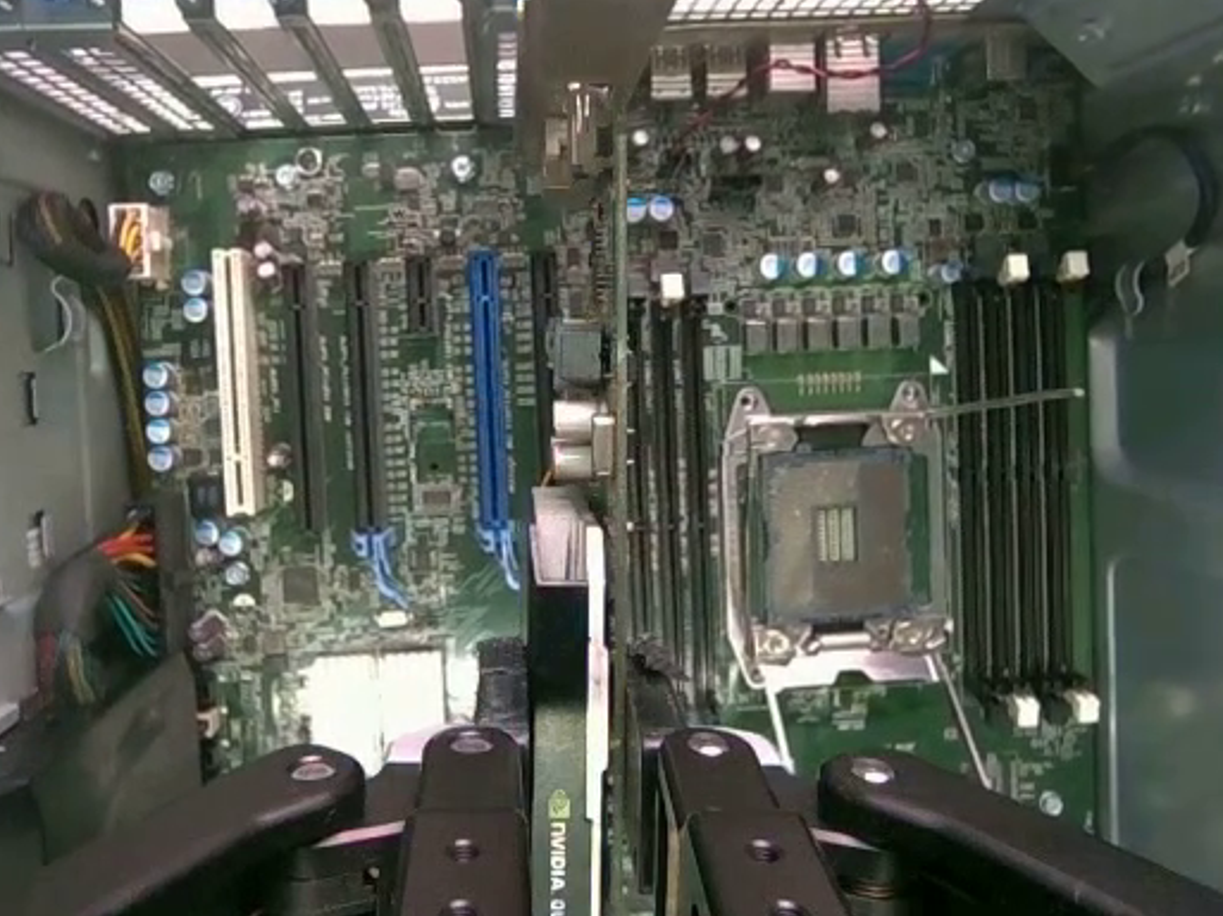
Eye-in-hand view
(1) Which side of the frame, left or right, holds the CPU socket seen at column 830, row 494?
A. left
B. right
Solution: B
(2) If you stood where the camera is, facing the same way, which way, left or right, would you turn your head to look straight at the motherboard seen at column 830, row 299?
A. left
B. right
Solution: B
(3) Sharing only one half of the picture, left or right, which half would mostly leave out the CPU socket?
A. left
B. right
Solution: A
